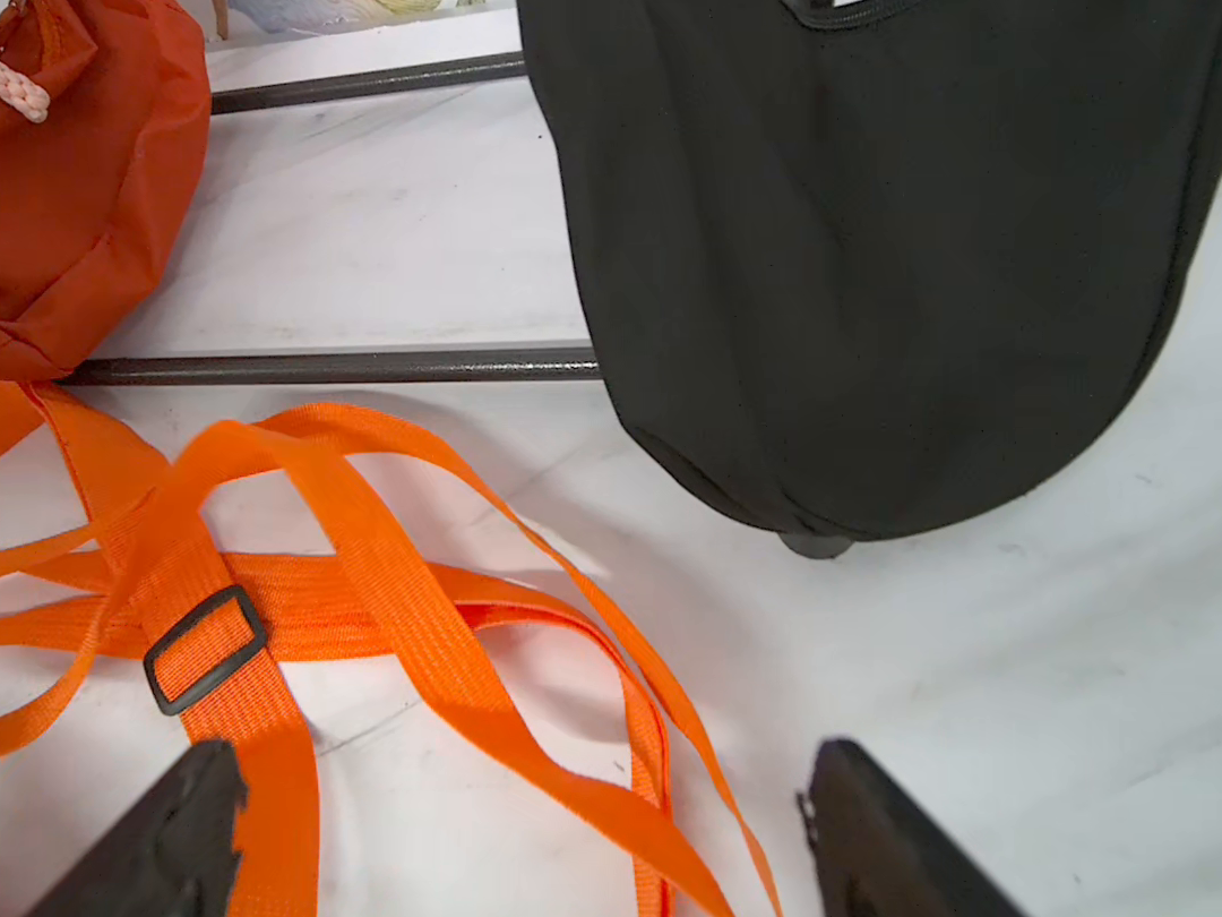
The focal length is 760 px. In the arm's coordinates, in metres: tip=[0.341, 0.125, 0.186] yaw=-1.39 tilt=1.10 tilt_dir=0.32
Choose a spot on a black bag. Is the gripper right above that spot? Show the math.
Black bag: at (879, 316)
Spot straight below the gripper: (651, 871)
Error right in the picture ≈ 0.088 m
Error up in the picture ≈ 0.134 m
Picture right, in the arm's axes = (cos(yaw), sin(yaw)) = (cos(-1.39), sin(-1.39)) = (0.180, -0.984)
Picture up, in the arm's axes = (-sin(yaw), cos(yaw)) = (0.984, 0.180)
Move = error right × picture right + error up × picture up = 0.088 × (0.180, -0.984) + 0.134 × (0.984, 0.180) = (0.148, -0.062) m
Target = tip + move = (0.341, 0.125) + (0.148, -0.062) = (0.489, 0.063) m
Distance to move = √(0.148² + (-0.062)²) = 0.160 m
Lined up (within 0.02 m)? 0.160 ≥ 0.02, so no
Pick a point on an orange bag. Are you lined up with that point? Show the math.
Orange bag: at (200, 614)
Spot straight below the gripper: (651, 871)
Error right in the picture ≈ -0.171 m
Error up in the picture ≈ 0.081 m
Picture right, in the arm's axes = (cos(yaw), sin(yaw)) = (cos(-1.39), sin(-1.39)) = (0.180, -0.984)
Picture up, in the arm's axes = (-sin(yaw), cos(yaw)) = (0.984, 0.180)
Move = error right × picture right + error up × picture up = -0.171 × (0.180, -0.984) + 0.081 × (0.984, 0.180) = (0.049, 0.183) m
Target = tip + move = (0.341, 0.125) + (0.049, 0.183) = (0.390, 0.308) m
Distance to move = √(0.049² + 0.183²) = 0.189 m
Lined up (within 0.02 m)? 0.189 ≥ 0.02, so no
